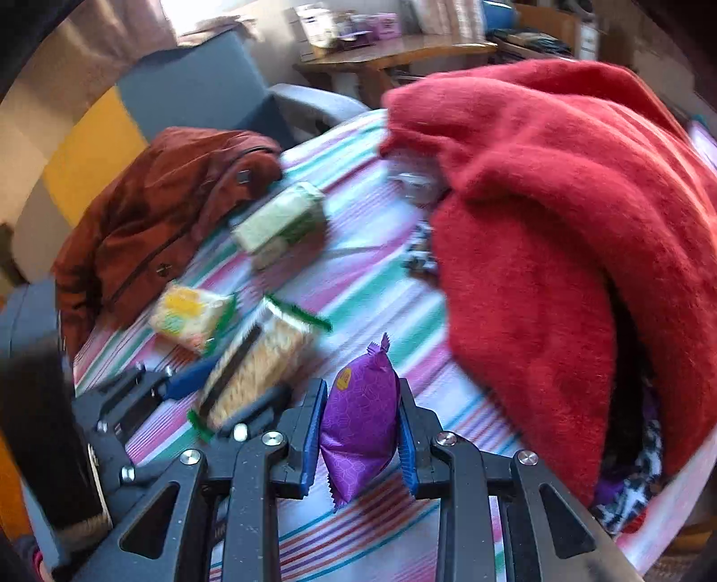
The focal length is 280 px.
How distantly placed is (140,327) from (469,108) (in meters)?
0.364

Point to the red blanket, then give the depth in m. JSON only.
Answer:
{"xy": [560, 215], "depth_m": 0.080}

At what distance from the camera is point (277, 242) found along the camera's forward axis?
0.654 feet

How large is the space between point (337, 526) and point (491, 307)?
0.143m

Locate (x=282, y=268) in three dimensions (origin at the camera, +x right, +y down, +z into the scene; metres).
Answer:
(-0.058, -0.036, 0.210)

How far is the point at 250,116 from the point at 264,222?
26.66 inches

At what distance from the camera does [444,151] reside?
155 millimetres

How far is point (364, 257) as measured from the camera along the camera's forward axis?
0.643 feet

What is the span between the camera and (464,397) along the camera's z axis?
135 millimetres

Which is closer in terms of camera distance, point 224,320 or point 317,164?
point 224,320

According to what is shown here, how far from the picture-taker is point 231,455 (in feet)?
0.239

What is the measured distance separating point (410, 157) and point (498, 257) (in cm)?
11.7

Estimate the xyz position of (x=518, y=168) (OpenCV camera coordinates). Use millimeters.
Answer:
(70, -63, 92)

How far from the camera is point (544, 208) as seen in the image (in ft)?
0.310

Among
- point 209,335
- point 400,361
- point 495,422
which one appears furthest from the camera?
point 209,335

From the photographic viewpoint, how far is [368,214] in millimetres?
215

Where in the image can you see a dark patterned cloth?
(632, 502)

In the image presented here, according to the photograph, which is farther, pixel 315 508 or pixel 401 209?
pixel 401 209

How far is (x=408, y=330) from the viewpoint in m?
0.163
